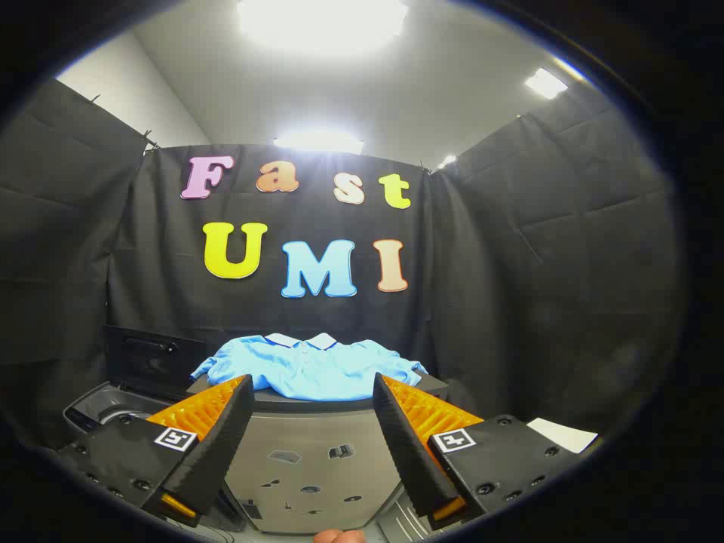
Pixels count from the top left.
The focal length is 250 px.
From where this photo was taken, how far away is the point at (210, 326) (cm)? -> 95
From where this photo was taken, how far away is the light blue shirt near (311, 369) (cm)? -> 37
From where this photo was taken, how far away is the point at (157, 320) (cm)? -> 81
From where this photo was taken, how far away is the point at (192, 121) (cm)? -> 187
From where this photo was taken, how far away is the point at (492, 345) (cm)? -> 90
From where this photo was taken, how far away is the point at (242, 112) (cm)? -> 211
